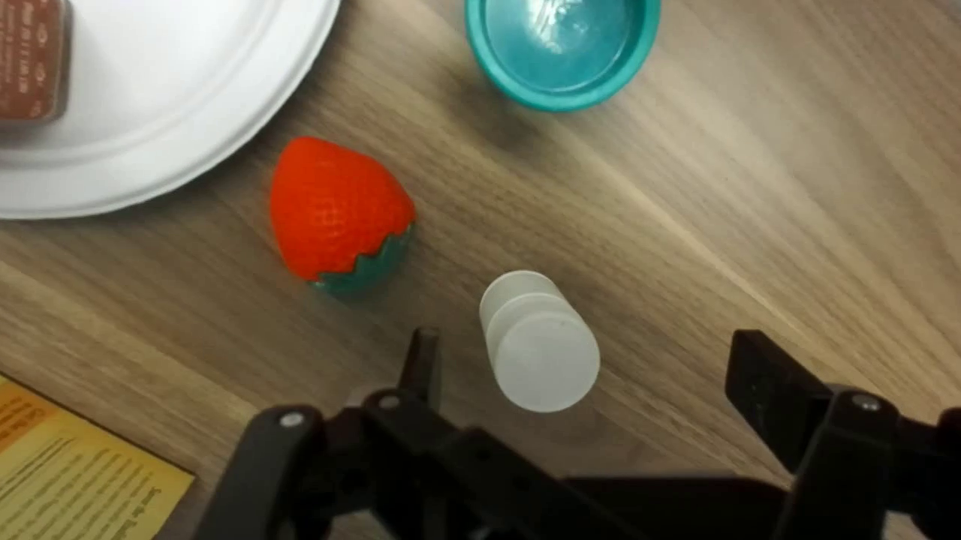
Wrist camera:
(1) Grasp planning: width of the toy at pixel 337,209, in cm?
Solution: It's about 4.5 centimetres across.
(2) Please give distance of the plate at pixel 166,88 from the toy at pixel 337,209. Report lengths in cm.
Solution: Roughly 8.0 centimetres.
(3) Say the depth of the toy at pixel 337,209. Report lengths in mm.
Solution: It's 163 millimetres away.
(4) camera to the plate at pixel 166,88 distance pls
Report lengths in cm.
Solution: Depth: 18.5 centimetres.
